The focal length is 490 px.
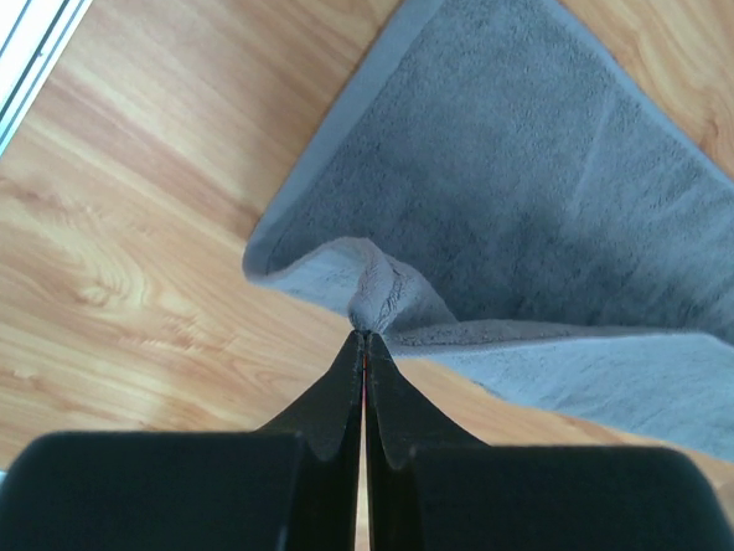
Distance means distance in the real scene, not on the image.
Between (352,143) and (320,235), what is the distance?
55 millimetres

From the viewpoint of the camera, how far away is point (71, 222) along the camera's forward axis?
0.24m

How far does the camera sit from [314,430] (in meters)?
0.08

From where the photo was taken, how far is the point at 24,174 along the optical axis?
0.22 meters

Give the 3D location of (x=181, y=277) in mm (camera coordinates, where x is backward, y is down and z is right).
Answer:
(-271, 1, -104)

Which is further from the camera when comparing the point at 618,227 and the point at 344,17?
the point at 618,227

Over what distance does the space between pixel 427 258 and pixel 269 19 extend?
153 millimetres

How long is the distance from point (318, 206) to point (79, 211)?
0.390 ft

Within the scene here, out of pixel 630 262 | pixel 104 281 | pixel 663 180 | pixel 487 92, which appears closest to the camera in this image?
pixel 487 92

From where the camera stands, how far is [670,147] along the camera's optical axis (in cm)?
28.2

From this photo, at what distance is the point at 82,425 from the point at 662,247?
405 mm

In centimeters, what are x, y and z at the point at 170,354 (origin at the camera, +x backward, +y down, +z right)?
(-30.1, 4.9, -12.3)

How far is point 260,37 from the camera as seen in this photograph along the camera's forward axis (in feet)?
0.69

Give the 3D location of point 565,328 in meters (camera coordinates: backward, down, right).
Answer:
(-0.350, 0.038, 0.145)

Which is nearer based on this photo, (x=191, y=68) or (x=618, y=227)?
(x=191, y=68)

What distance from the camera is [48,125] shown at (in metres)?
0.21

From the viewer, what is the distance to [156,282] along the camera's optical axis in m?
0.27

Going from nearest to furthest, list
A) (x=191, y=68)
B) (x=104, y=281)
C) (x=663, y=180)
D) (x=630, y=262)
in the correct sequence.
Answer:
(x=191, y=68) → (x=104, y=281) → (x=663, y=180) → (x=630, y=262)

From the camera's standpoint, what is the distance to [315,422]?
3.15 inches

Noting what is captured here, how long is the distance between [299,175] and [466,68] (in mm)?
98

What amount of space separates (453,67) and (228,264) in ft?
0.52

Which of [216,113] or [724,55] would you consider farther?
[724,55]

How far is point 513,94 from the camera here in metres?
0.24
